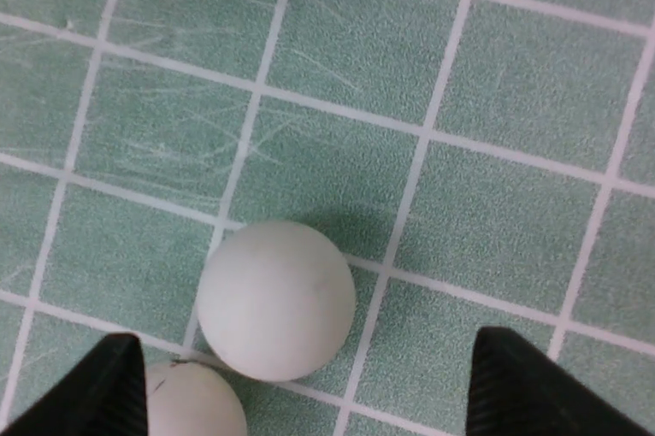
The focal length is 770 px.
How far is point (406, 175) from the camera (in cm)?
21.3
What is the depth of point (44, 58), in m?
0.228
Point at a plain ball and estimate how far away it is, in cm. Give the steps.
Location: (274, 290)
Edges: (276, 221), (276, 381)
Size in the image = 381 - 221 = 160 px
Physical size ~ 3.9 cm
Depth = focal length * physical size / size in the image = 770 * 3.9 / 160 = 18.8 cm
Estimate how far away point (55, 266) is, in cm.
22.8
